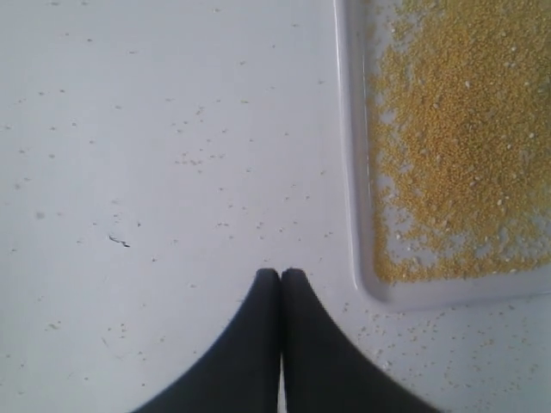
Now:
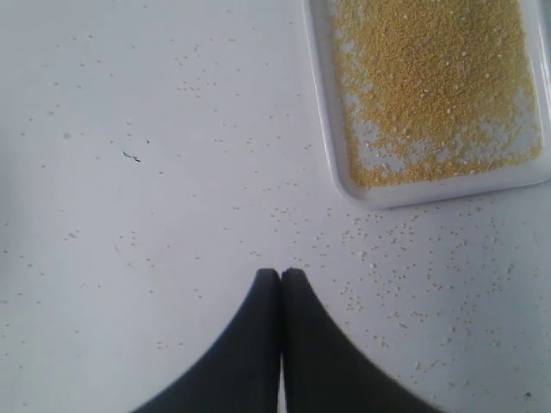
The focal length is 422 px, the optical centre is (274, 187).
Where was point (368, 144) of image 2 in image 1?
[399, 236]
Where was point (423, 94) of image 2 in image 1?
[473, 182]
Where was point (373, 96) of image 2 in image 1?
[412, 180]
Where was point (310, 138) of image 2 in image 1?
[332, 224]
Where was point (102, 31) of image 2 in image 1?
[78, 84]
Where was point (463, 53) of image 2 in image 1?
[530, 135]
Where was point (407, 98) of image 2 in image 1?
[453, 185]
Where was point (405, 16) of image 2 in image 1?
[467, 83]
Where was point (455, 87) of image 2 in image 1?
[513, 175]
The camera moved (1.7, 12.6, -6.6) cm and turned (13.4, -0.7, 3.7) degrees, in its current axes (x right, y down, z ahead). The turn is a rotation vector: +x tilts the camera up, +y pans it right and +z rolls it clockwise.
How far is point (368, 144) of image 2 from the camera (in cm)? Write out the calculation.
Match in image 1: (399, 236)
Lens distortion: small
With the camera's turn undone = (399, 236) rotated by (-13.4, 0.7, -3.7) degrees = (418, 332)
Shift in y = 332 − 144 = 188 px
Pixels from centre = 332 − 187 = 145 px
Depth = (focal length × move down − pixels from centre × move ahead) ÷ shift = (422 × 12.6 − 145 × (-6.6)) ÷ 188 = (5317.2 − (-957)) ÷ 188 = 6274.2 ÷ 188 = 33.4 cm
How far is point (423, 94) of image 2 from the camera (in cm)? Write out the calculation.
Match in image 1: (473, 182)
Lens distortion: small
With the camera's turn undone = (473, 182) rotated by (-13.4, 0.7, -3.7) degrees = (486, 269)
Shift in y = 269 − 94 = 175 px
Pixels from centre = 269 − 187 = 82 px
Depth = (focal length × move down − pixels from centre × move ahead) ÷ shift = (422 × 12.6 − 82 × (-6.6)) ÷ 175 = (5317.2 − (-541.2)) ÷ 175 = 5858.4 ÷ 175 = 33.5 cm
